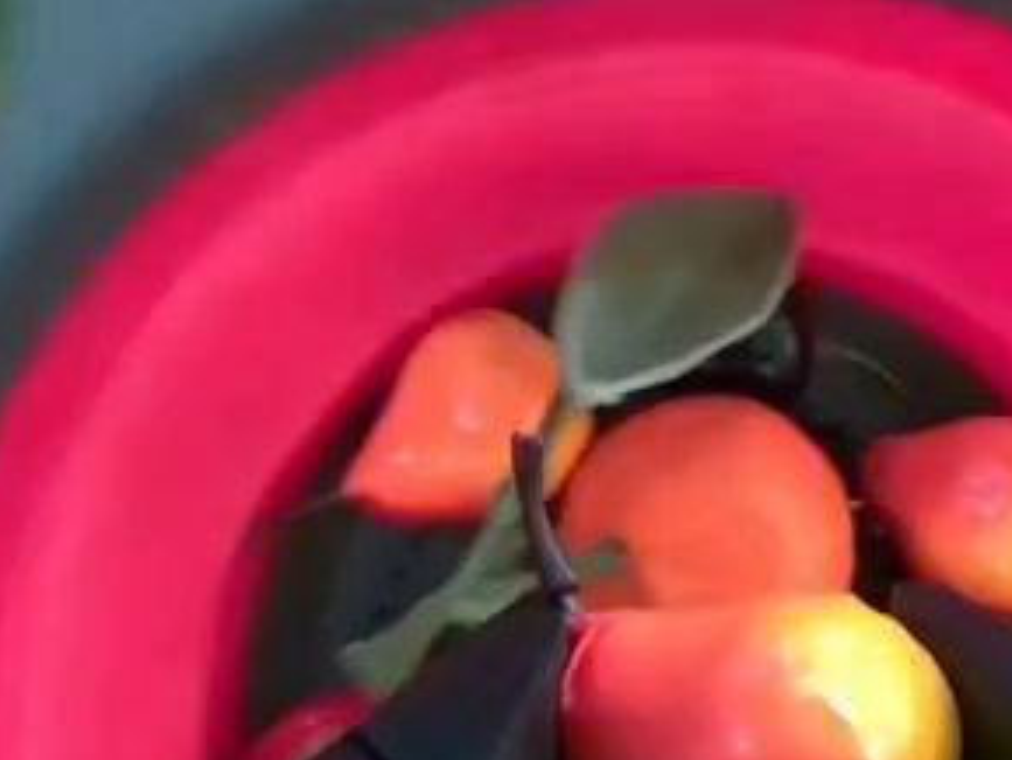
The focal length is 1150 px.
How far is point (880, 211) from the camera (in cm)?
16.0
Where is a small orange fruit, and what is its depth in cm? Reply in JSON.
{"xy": [705, 488], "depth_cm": 15.3}
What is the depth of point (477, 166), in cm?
14.6
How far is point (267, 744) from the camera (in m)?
0.16
